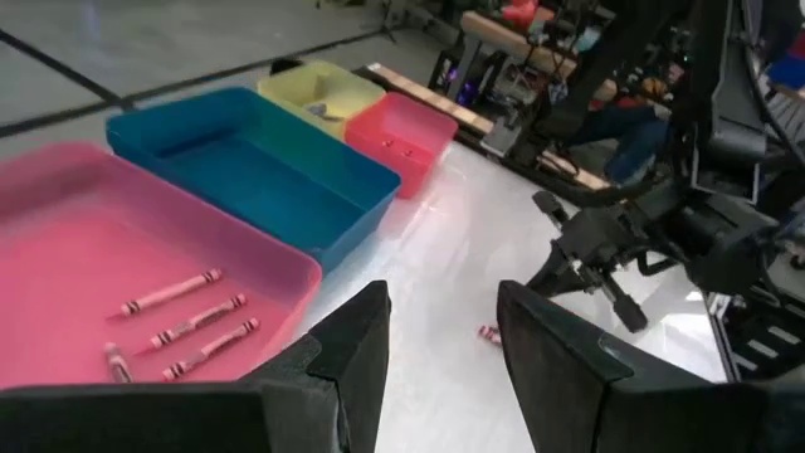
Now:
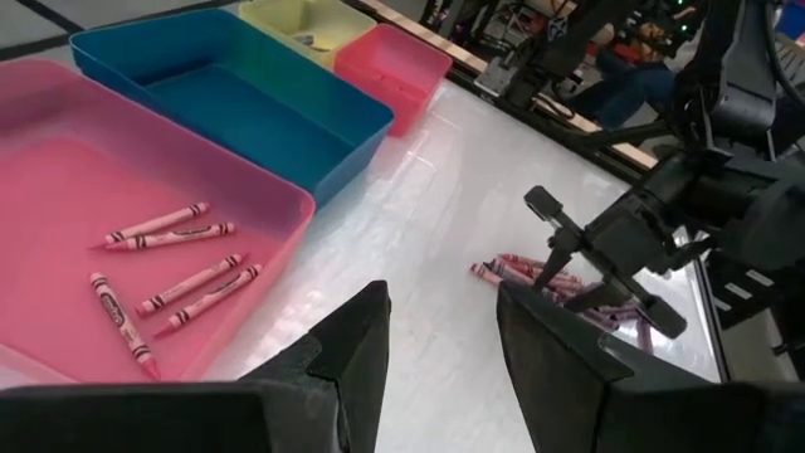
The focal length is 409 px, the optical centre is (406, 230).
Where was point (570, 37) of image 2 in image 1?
[572, 96]
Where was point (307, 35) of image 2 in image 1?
[321, 104]
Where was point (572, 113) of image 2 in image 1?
[577, 171]
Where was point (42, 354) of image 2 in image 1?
hidden
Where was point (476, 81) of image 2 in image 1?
[482, 141]
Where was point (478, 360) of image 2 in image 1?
[487, 429]
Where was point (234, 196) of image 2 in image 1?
[246, 264]
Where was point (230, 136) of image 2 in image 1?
[245, 203]
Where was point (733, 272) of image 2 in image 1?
[754, 328]
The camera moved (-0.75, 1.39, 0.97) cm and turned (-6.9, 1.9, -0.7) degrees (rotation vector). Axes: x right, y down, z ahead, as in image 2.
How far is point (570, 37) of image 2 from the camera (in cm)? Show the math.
In image 1: (572, 96)
Lens distortion: small
Without the rotation = (572, 96) rotated by (6.9, -1.9, 0.7) degrees = (566, 43)
Parallax in y = 43 - 37 = 6 px, too small to triangulate
Depth ≈ 60.6 cm
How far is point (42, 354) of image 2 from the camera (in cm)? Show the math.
In image 1: hidden, so can't triangulate
Depth ≈ 24.3 cm
